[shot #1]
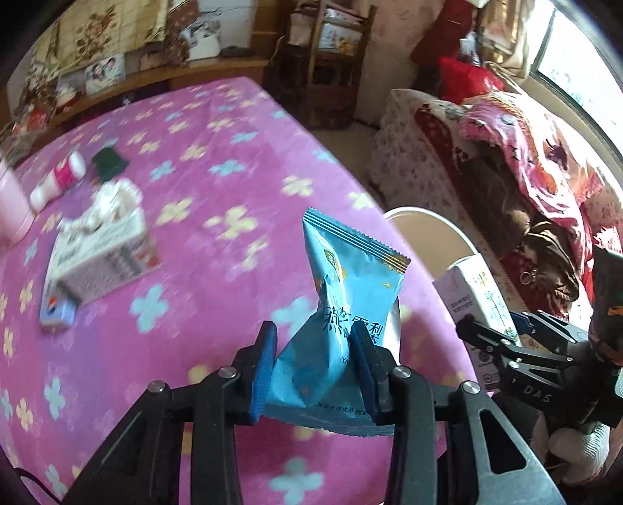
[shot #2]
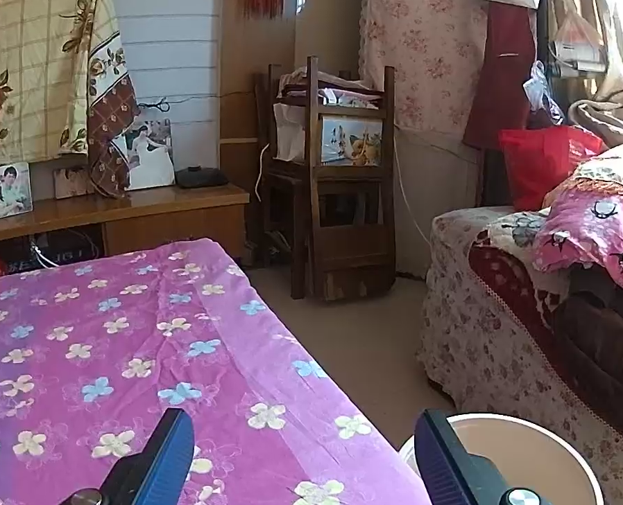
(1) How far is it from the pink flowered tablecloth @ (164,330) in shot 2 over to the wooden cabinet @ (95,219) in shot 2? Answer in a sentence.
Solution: The real-world distance between the pink flowered tablecloth @ (164,330) in shot 2 and the wooden cabinet @ (95,219) in shot 2 is approximately 102.1 cm.
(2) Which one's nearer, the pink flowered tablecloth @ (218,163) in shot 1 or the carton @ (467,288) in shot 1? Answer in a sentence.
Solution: Of the pink flowered tablecloth @ (218,163) in shot 1 and the carton @ (467,288) in shot 1, the shallower in depth is the carton.
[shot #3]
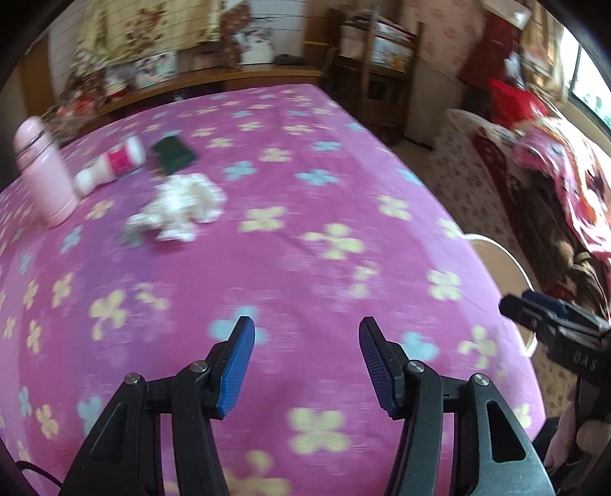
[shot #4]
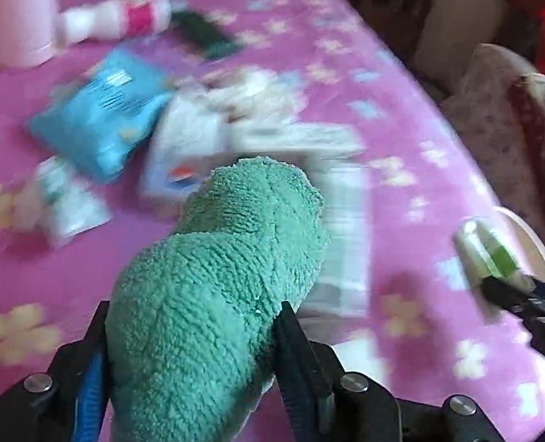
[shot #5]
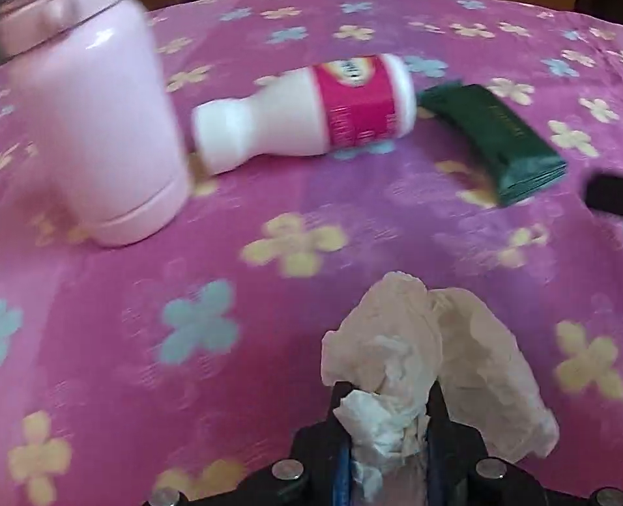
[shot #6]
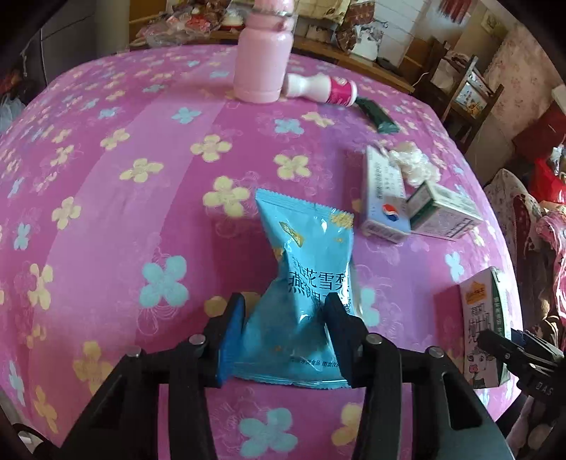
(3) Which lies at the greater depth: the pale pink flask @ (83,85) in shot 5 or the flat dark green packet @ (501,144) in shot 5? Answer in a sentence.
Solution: Between the pale pink flask @ (83,85) in shot 5 and the flat dark green packet @ (501,144) in shot 5, the greater distance from the camera belongs to the flat dark green packet.
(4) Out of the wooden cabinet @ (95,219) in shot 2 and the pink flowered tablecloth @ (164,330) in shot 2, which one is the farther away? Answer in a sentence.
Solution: From the camera's viewpoint, the farther of the wooden cabinet @ (95,219) in shot 2 and the pink flowered tablecloth @ (164,330) in shot 2 is the wooden cabinet.
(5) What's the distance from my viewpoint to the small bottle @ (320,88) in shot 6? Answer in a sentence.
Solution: The camera is separated from the small bottle @ (320,88) in shot 6 by 25.8 cm.
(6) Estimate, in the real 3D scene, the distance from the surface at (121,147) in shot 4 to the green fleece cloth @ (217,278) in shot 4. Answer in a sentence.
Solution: Between the surface at (121,147) in shot 4 and the green fleece cloth @ (217,278) in shot 4, the distance is 18.5 cm.
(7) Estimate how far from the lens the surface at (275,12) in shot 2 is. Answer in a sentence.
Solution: Along the camera's viewing axis, the surface at (275,12) in shot 2 is 171.7 cm out.
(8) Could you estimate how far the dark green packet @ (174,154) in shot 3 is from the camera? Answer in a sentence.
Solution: The image puts the dark green packet @ (174,154) in shot 3 at a depth of 25.5 cm.
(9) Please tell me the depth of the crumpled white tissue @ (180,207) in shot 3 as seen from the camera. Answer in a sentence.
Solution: The depth at the crumpled white tissue @ (180,207) in shot 3 is 18.8 cm.
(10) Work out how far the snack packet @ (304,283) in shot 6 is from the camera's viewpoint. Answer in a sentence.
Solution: Looking through the camera, the snack packet @ (304,283) in shot 6 is about 11.6 cm away.
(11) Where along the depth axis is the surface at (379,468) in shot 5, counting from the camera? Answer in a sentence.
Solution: The distance between the lens and the surface at (379,468) in shot 5 is 9.0 cm.
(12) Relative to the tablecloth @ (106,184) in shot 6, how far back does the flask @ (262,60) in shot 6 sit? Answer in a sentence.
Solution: Subtracting the depth of the tablecloth @ (106,184) in shot 6 from that of the flask @ (262,60) in shot 6 gives 4.4 cm.
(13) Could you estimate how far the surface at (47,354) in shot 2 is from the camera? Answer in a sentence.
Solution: The surface at (47,354) in shot 2 has a depth from the camera of 45.1 cm.
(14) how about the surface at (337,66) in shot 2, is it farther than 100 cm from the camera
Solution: Yep
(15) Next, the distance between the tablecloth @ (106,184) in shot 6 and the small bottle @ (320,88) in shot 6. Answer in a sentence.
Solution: A straight line from the tablecloth @ (106,184) in shot 6 to the small bottle @ (320,88) in shot 6 would be 30.1 cm long.
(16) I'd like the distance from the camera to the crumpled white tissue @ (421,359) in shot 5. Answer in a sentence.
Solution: The crumpled white tissue @ (421,359) in shot 5 appears at a camera distance of 9.9 cm.
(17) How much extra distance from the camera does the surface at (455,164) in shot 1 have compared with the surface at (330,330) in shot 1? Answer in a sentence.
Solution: The difference in camera distance, the surface at (455,164) in shot 1 minus the surface at (330,330) in shot 1, is 47.7 cm.
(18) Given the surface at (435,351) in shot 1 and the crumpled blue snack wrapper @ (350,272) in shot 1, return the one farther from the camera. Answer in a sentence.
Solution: Of the surface at (435,351) in shot 1 and the crumpled blue snack wrapper @ (350,272) in shot 1, the camera is farther from the surface at (435,351) in shot 1.
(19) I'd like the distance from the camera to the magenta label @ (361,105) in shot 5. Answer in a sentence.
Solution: The estimated depth of the magenta label @ (361,105) in shot 5 from the camera is 18.4 cm.
